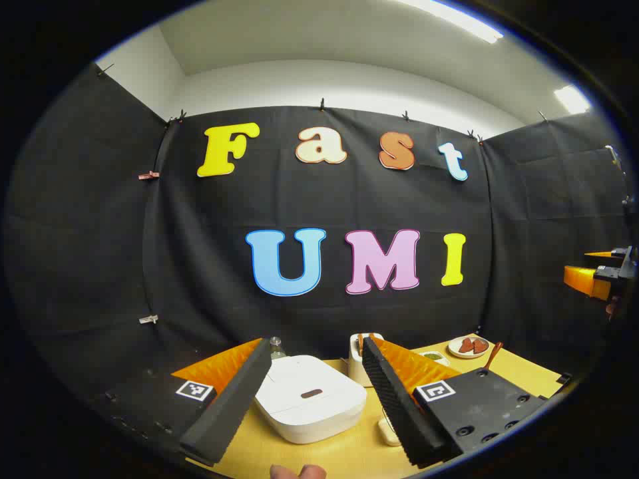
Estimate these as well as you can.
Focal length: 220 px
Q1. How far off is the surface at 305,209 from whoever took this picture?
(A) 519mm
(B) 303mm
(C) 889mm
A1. C

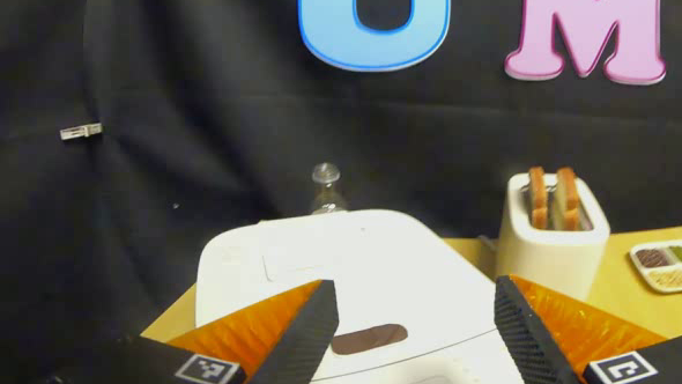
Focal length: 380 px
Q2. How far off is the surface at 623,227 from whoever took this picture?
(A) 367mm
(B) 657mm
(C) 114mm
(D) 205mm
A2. B

